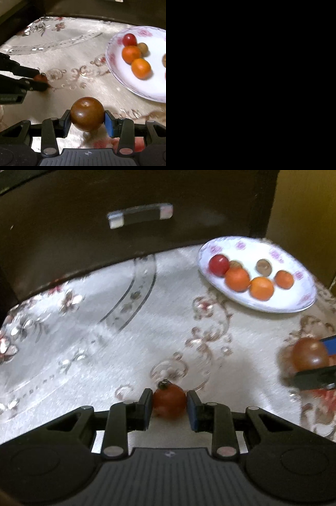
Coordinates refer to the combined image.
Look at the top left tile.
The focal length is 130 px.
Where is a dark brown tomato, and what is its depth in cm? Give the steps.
Position in the image: (87, 113)
Endpoints: (74, 102), (100, 125)
Size in pixels = sqrt((100 - 74)^2 + (125 - 102)^2) = 35 px
Actual size: about 3.5 cm
Depth = focal length * actual size / size in pixels = 130 * 3.5 / 35 = 13.0 cm
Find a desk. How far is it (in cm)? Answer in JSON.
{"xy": [81, 42], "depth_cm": 29.7}
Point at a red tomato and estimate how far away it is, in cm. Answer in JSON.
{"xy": [129, 39], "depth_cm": 22.4}
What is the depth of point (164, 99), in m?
0.16
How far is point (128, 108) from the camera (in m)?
0.19
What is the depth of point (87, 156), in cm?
5.3
